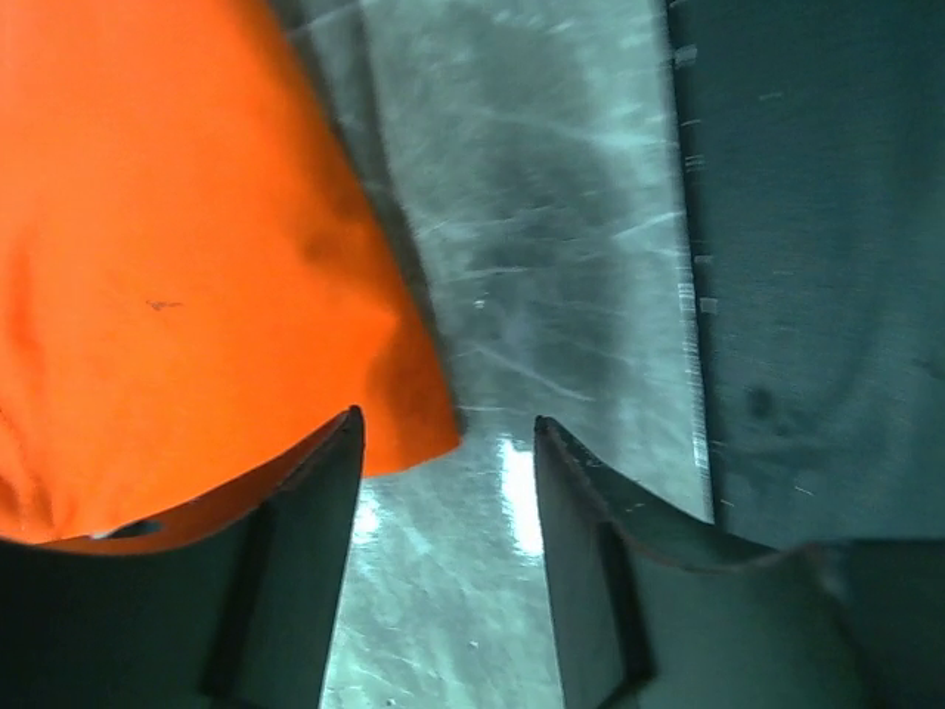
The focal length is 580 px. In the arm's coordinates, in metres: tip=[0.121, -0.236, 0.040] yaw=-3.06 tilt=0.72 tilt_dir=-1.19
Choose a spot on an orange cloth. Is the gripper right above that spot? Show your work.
Orange cloth: at (204, 299)
Spot straight below the gripper: (478, 395)
Error right in the image ≈ -0.087 m
Error up in the image ≈ 0.028 m
Image right, in the arm's axes = (cos(yaw), sin(yaw)) = (cos(-3.06), sin(-3.06)) = (-0.997, -0.082)
Image up, in the arm's axes = (-sin(yaw), cos(yaw)) = (0.082, -0.997)
Move = error right · image right + error up · image up = -0.087 · (-0.997, -0.082) + 0.028 · (0.082, -0.997) = (0.089, -0.021) m
New position = tip + move = (0.121, -0.236) + (0.089, -0.021) = (0.210, -0.257) m
Distance to move = √(0.089² + (-0.021)²) = 0.091 m
Lined up (within 0.02 m)? 0.091 ≥ 0.02, so no
